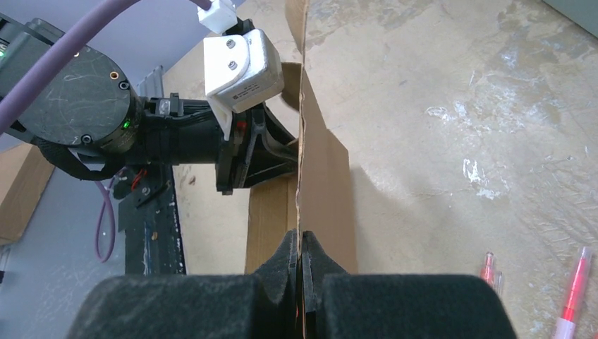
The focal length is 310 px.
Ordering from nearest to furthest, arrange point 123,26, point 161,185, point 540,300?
point 540,300 → point 161,185 → point 123,26

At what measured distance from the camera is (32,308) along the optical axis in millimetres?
558

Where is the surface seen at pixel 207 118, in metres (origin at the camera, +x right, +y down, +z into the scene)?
(-0.079, -0.045, 0.249)

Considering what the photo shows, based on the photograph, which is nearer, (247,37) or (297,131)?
(247,37)

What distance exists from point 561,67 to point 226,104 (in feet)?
1.01

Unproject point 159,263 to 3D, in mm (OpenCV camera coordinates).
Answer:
(-211, 130, 440)

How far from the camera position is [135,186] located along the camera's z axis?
0.55 meters

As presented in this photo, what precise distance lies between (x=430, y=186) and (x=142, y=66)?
0.72 metres

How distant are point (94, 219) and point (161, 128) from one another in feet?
1.54

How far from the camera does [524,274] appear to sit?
0.23m

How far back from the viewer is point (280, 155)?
0.29 metres

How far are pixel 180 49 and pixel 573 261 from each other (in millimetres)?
789

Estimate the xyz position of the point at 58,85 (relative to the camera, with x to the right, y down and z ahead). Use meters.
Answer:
(-0.144, -0.052, 0.177)

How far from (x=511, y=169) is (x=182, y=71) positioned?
0.66m

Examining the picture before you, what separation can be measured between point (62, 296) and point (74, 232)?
12.8 centimetres

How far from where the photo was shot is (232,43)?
19.3 cm

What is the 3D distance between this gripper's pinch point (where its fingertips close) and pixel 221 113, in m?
0.11

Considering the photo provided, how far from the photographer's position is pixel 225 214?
0.42 meters

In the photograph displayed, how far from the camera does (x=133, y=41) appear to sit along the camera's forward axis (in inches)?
26.81

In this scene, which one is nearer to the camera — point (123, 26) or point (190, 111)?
point (190, 111)

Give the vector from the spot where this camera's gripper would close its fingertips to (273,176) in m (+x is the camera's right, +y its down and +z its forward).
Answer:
(-0.030, -0.024, 0.167)

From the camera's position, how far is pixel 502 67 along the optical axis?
0.31 m

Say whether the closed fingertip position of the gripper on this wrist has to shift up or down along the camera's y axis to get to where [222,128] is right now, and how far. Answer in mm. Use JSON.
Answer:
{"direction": "up", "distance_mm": 59}

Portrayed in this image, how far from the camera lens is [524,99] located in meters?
0.29

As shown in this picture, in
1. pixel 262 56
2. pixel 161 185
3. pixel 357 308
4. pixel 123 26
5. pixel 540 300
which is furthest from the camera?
pixel 123 26

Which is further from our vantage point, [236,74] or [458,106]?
[458,106]

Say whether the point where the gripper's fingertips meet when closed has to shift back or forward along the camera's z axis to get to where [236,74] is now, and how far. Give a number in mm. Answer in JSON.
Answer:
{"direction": "forward", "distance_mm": 38}
